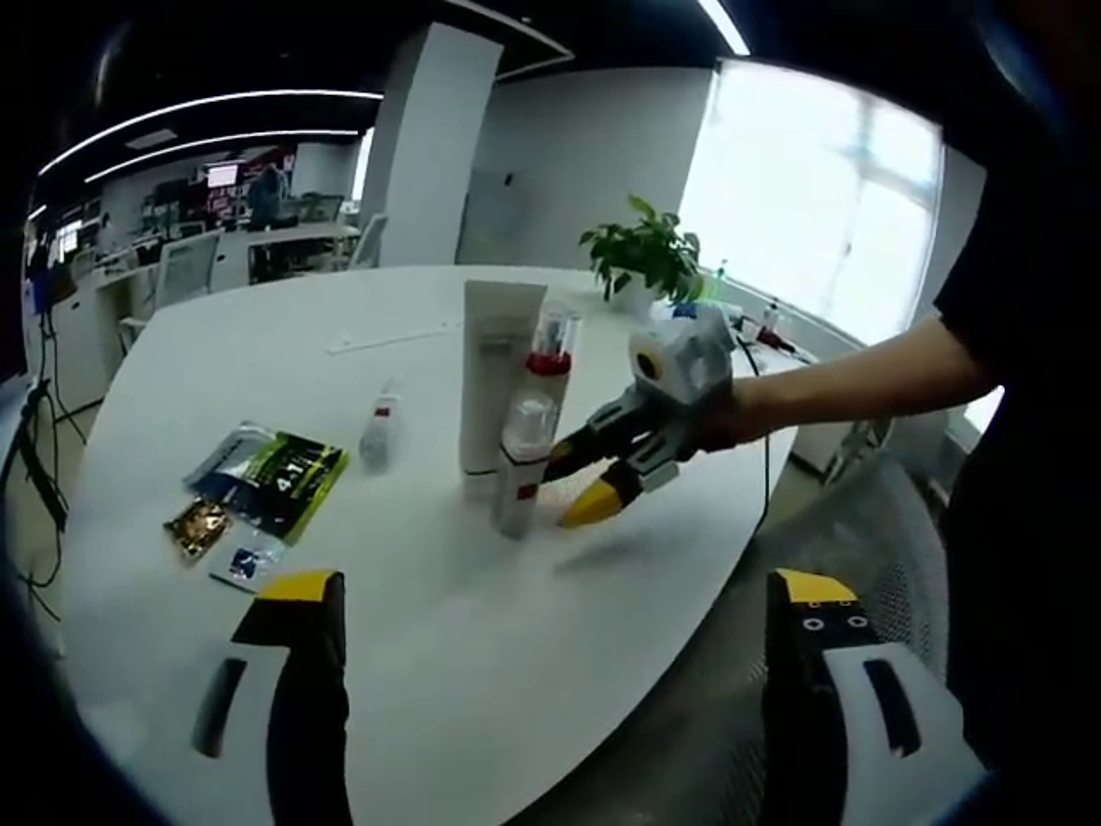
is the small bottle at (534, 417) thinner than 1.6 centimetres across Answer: No
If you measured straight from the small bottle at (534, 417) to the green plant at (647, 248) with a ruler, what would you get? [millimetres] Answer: 884 millimetres
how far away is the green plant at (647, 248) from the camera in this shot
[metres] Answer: 0.937 metres
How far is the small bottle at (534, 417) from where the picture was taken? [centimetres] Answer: 23.5 centimetres
